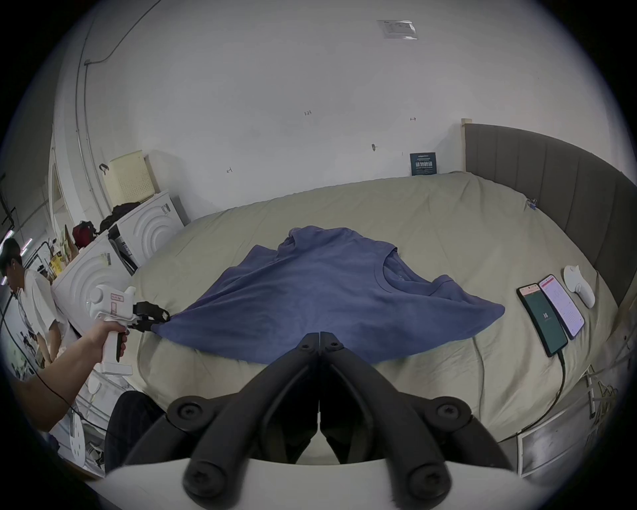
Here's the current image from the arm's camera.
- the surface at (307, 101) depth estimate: 85 cm
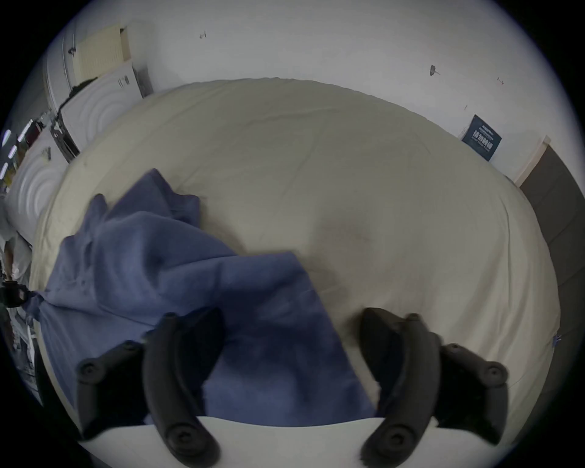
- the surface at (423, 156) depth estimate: 20 cm
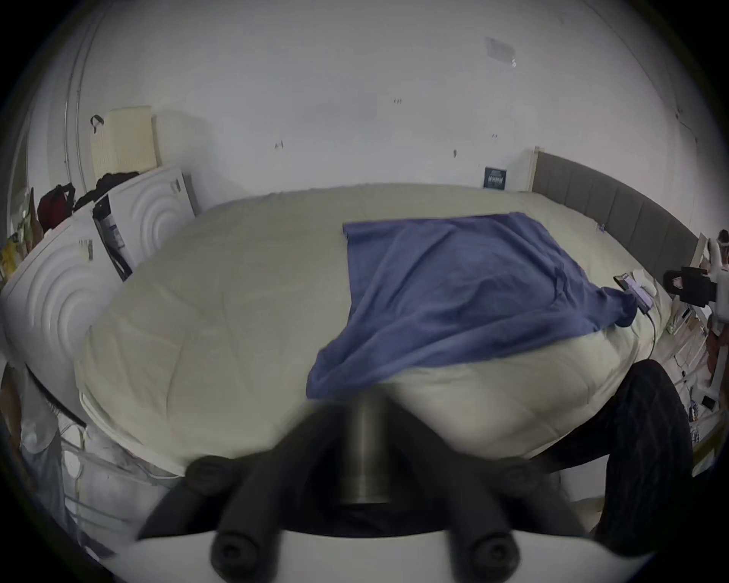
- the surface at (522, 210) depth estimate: 69 cm
